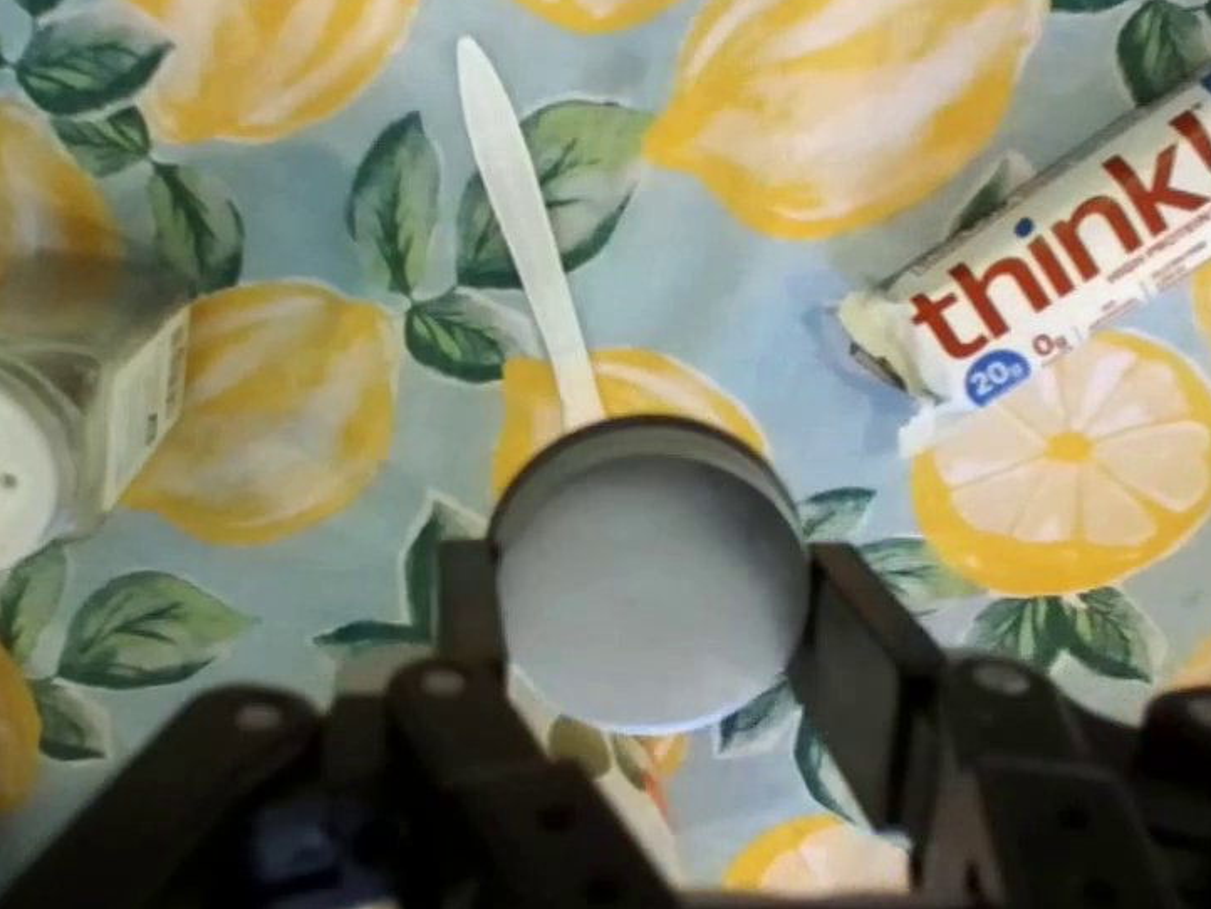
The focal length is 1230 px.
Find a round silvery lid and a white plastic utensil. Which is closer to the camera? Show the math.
Round silvery lid: at (646, 525), depth: about 16.7 cm
White plastic utensil: at (488, 114), depth: about 29.5 cm
Comparison: 16.7 < 29.5
Answer: round silvery lid
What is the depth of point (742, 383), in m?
0.316
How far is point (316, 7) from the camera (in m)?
0.287
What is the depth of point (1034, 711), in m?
0.120
